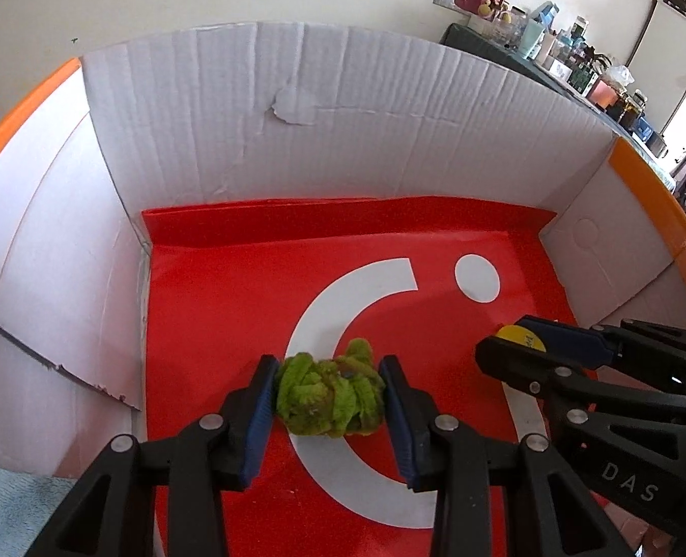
how far apart the open cardboard box at <329, 125> and pixel <196, 114>
Give it in centimeters. -> 5.2 centimeters.
If I'm looking through this camera, how far away is pixel <533, 187>? Give it in centimeters. -> 16.1 centimeters.
distance from camera to the open cardboard box at <329, 125>? Give it in centimeters. -> 11.3 centimeters.
Pixel <483, 399> or pixel <192, 159>, which one's closer? -> Pixel <192, 159>.
how far apart pixel <590, 355> and pixel <192, 159>
Give it in centimeters. -> 18.9 centimeters.
quick check: pixel <590, 355> or pixel <421, 297> closer to cam? -> Pixel <590, 355>.
i need the depth for pixel <371, 475>
Give it in centimeters. -> 10.4 centimeters.
Let me know the depth of pixel <196, 114>. Give it in centimeters. -> 9.3 centimeters.
